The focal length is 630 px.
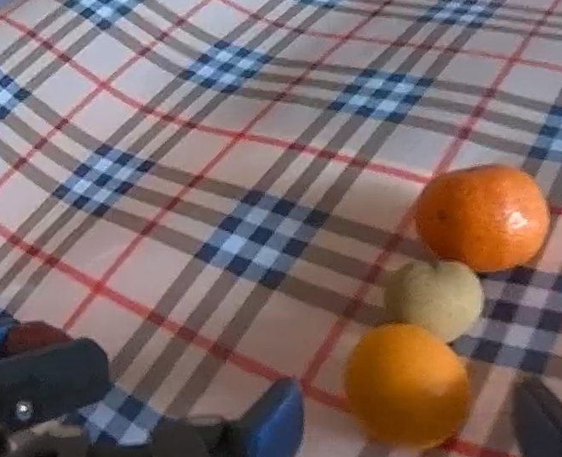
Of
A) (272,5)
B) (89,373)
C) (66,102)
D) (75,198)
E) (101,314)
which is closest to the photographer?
(89,373)

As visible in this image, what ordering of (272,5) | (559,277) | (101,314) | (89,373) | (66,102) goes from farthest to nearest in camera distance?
(272,5), (66,102), (101,314), (559,277), (89,373)

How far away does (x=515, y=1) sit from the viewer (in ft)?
1.15

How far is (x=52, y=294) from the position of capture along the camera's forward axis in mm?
256

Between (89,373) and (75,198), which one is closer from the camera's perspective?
(89,373)

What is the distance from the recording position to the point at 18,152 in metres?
0.32

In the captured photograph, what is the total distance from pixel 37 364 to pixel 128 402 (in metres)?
0.06

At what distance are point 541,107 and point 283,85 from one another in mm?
132

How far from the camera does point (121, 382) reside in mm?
219

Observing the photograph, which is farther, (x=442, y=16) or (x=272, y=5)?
(x=272, y=5)

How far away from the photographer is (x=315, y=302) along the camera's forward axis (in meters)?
0.22

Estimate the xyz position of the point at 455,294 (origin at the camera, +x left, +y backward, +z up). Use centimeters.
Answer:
(-5.1, -18.1, -2.0)

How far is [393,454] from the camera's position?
0.17 m

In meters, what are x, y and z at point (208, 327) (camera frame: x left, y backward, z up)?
(0.027, -0.226, -0.035)

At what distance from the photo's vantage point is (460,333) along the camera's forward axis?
18.2cm

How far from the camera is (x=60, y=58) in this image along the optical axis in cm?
34.8

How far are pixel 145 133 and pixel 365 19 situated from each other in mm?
150

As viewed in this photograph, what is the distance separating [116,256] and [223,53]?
15.5 cm

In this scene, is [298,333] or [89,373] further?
[298,333]

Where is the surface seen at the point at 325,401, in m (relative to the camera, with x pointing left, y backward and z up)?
(-0.013, -0.192, -0.054)

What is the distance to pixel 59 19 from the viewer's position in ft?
1.19

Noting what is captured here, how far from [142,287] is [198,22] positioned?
0.647 feet

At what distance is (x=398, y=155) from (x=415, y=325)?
10.9 cm
